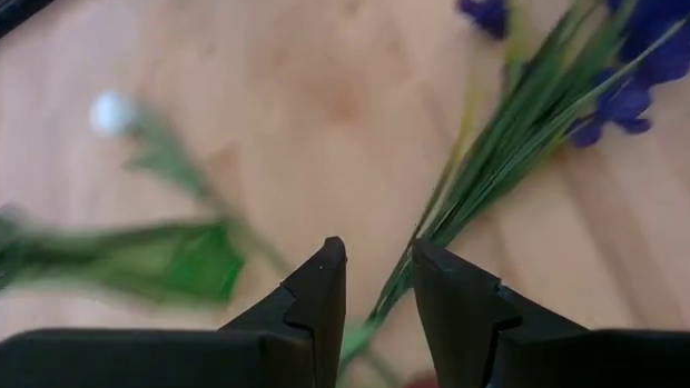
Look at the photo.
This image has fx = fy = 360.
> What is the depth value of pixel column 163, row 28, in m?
About 0.349 meters.
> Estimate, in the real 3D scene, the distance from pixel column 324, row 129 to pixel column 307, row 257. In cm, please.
About 8.8 centimeters.
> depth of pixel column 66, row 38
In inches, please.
About 16.3 inches.
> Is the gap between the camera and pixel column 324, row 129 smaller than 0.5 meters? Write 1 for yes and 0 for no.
1
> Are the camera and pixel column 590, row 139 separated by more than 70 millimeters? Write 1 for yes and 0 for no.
1
